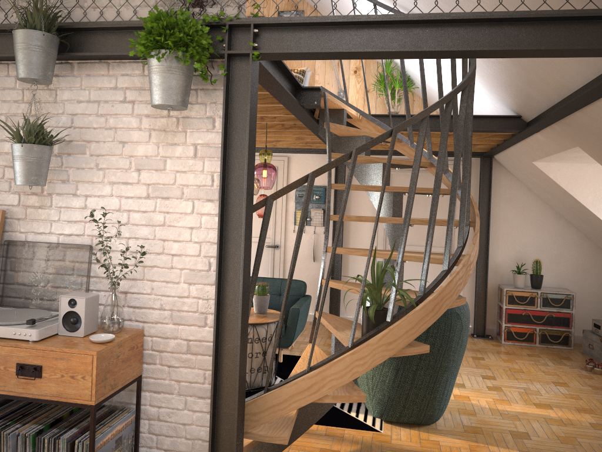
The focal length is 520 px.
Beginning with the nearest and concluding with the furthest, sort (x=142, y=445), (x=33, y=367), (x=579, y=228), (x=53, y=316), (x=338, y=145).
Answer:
(x=33, y=367) → (x=53, y=316) → (x=142, y=445) → (x=338, y=145) → (x=579, y=228)

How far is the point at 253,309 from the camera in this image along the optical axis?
502cm

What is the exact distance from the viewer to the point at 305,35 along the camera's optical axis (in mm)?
2515

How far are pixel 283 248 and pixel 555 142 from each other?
13.0 feet

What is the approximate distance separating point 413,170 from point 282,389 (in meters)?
1.36

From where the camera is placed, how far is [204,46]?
2510 millimetres

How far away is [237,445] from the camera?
8.30ft

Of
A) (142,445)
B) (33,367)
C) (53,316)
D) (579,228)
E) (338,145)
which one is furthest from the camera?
(579,228)

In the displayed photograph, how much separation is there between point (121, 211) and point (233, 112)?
794 millimetres

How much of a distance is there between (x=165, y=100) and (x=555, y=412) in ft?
13.1

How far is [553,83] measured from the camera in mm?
3544

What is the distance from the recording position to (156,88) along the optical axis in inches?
95.0

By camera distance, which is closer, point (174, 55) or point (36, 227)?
point (174, 55)

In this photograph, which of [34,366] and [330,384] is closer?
[34,366]

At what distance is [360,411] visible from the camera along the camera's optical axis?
416cm

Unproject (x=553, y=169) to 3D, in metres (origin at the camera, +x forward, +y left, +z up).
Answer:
(5.60, -2.71, 0.37)

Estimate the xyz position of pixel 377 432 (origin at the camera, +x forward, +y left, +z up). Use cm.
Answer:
(379, -55, -166)

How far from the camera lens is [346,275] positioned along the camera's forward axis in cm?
724

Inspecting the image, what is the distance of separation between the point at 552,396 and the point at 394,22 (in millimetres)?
3882

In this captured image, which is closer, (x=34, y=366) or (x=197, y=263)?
(x=34, y=366)

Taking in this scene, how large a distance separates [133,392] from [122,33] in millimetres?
1856

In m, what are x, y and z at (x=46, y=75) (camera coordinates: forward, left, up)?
(2.60, 1.27, 0.64)

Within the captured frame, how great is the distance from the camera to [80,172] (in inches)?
109
